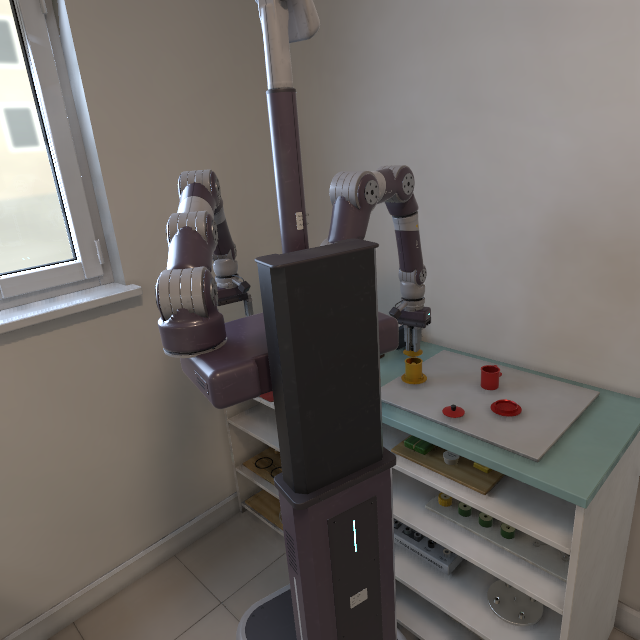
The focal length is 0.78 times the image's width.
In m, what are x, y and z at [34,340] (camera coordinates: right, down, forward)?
(-0.870, 0.062, 1.528)

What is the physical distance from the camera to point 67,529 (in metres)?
1.718

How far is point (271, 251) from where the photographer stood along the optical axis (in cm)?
211.1

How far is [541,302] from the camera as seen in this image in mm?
1490

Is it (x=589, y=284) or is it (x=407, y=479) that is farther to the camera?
(x=407, y=479)

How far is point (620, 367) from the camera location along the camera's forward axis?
1384 millimetres

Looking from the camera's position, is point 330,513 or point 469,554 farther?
point 469,554

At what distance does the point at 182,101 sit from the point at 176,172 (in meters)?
0.237

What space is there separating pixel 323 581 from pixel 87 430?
104.9cm

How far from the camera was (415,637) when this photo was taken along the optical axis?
163.5 centimetres

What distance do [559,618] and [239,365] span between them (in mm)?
1205

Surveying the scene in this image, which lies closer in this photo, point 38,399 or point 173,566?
point 38,399

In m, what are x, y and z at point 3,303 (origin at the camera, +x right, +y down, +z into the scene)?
(-0.963, -0.050, 1.525)

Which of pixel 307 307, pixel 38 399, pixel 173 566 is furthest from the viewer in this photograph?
pixel 173 566

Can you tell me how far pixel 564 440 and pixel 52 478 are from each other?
155.1 centimetres

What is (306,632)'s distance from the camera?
3.560 feet

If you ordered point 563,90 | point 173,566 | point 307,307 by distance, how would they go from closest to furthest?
point 307,307 → point 563,90 → point 173,566

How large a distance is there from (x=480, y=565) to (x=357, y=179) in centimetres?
102.4

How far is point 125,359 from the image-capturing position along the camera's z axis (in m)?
1.746

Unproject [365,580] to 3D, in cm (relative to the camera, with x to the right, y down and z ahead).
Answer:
(10.0, 57.3, 110.3)

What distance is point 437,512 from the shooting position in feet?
4.822

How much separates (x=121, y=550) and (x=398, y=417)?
124.4cm

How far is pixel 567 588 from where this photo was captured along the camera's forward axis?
1.129 meters
